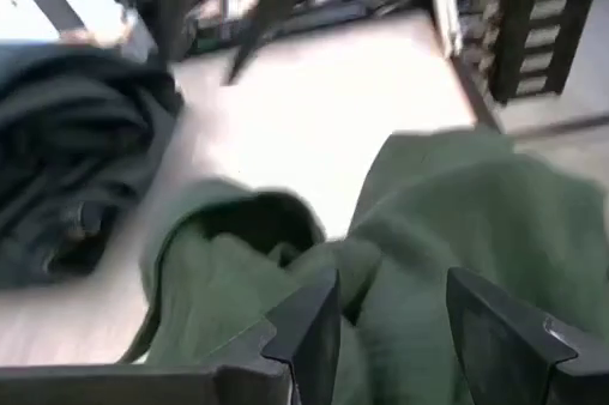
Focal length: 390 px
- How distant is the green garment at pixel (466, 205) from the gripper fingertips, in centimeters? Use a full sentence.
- Measured at the fingertips, my distance to the green garment at pixel (466, 205) is 16.0 centimetres.
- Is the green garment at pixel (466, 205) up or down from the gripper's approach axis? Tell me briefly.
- You'd move down.
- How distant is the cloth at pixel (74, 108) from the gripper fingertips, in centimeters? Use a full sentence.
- Measured at the fingertips, my distance to the cloth at pixel (74, 108) is 32.7 centimetres.
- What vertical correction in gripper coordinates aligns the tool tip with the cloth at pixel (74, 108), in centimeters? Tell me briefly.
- You'd move 3.3 centimetres up.
